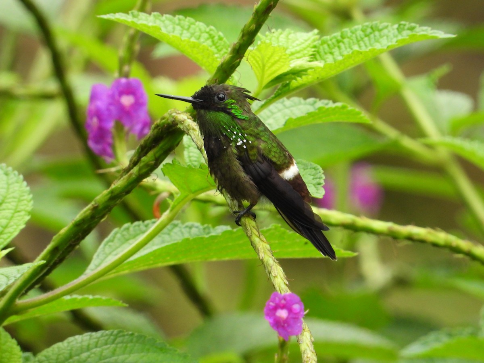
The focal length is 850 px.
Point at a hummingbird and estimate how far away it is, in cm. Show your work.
Pixel: (252, 159)
Endpoints: (199, 90), (331, 258)
Size in pixels = sqrt((331 - 199)^2 + (258 - 90)^2) = 214 px
Real size ≈ 6.0 cm
Distance = focal length * real size / size in pixels = 850 * 6.0 / 214 = 23.8 cm
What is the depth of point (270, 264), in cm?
19.5
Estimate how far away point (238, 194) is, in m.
0.239
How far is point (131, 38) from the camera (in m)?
0.273
